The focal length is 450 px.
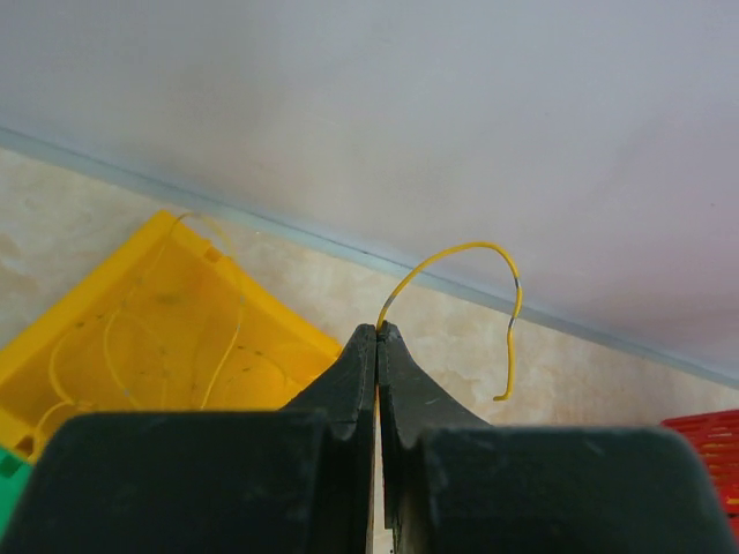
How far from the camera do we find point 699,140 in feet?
0.704

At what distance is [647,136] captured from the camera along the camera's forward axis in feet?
0.712

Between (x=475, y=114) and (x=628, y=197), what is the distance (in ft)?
0.377

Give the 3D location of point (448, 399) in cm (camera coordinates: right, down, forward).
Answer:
(1.4, 2.3, 8.4)

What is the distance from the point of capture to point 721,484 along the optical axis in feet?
1.024

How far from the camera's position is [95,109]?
25.7 cm

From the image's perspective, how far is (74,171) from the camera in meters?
0.290

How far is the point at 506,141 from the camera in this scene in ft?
0.771

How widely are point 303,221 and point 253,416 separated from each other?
32.3 cm

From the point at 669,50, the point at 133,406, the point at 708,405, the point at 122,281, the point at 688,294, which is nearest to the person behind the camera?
the point at 669,50

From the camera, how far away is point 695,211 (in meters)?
0.267

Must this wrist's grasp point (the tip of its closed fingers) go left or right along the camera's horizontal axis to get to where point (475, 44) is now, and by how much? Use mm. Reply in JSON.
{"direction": "right", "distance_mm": 40}

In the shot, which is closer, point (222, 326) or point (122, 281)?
point (122, 281)

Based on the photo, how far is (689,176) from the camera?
239mm

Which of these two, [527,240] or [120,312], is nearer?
[120,312]

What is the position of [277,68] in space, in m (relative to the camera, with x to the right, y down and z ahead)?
(-0.046, -0.098, 0.211)

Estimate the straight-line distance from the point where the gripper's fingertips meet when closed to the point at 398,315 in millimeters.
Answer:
218

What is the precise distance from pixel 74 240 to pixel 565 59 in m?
0.287

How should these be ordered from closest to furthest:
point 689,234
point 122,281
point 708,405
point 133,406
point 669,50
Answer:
point 669,50 < point 122,281 < point 133,406 < point 689,234 < point 708,405

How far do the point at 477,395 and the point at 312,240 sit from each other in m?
0.188

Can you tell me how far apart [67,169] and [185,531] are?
0.332 metres

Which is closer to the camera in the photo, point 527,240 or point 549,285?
point 527,240

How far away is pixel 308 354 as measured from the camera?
26.0 cm

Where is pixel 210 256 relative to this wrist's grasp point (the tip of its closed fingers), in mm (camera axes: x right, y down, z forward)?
(-88, -30, 89)

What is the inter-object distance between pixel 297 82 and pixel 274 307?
0.384ft

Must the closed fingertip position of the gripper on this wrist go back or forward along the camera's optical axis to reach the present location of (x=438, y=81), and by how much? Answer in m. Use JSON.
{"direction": "forward", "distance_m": 0.055}

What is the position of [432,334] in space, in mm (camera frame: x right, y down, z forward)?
(47, 47, 375)
